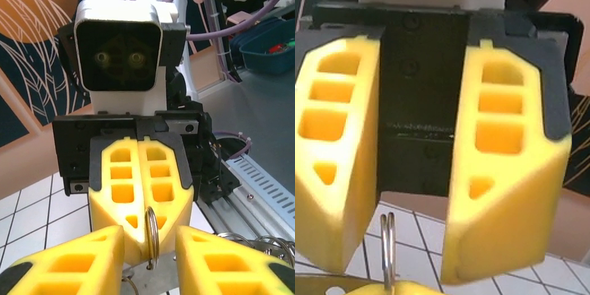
Operator: What's the range from the camera to point (318, 7) (mm)? Answer in JSON.
Robot: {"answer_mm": 137}
Operator: Give me the range from the camera to point (584, 233). Measure in mm. Answer in JSON.
Robot: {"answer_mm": 912}
Operator: I want to know how far point (505, 271) is from the camera. Measure in mm. Answer in JSON.
Robot: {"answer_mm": 101}
Operator: Which is more close to camera, point (565, 147) or point (572, 163)? Answer in JSON.
Robot: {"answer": "point (565, 147)"}
Operator: i need the depth for point (495, 190)
Measure in mm. Answer in JSON.
Robot: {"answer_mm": 91}
Operator: Tell me the distance between the camera and point (469, 151). Measure in mm. Answer in JSON.
Robot: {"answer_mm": 98}
